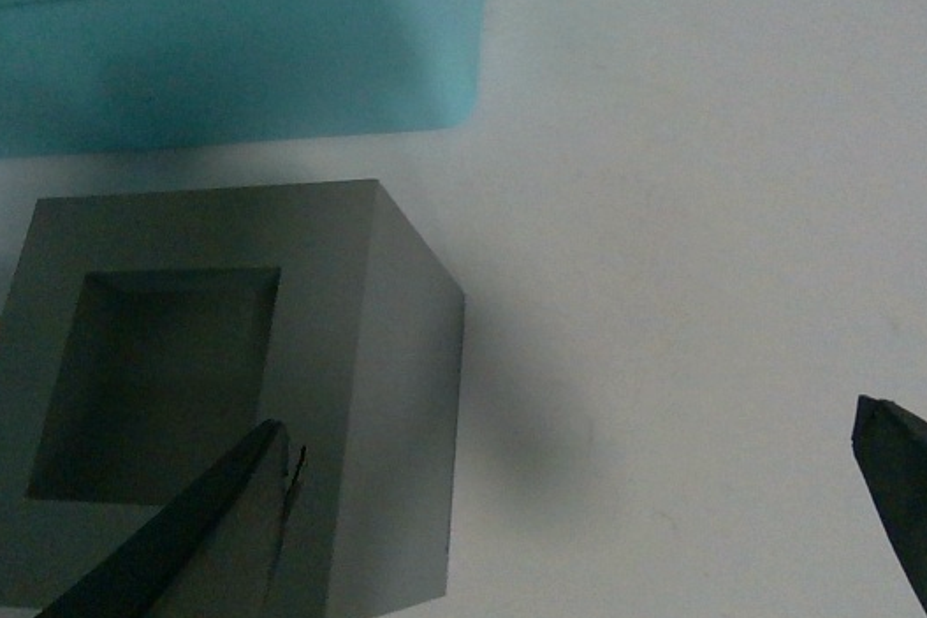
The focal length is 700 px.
After a pan to centre the rectangular-recess cube at x=175, y=321 that goes twice as far as needed, on which side of centre does the rectangular-recess cube at x=175, y=321 end up, left or right?
1) left
2) right
=> 2)
Moving the rectangular-recess cube at x=175, y=321 away from the photo's centre by pulling: which side is the puller on, left or right?
1) right
2) left
=> 2)
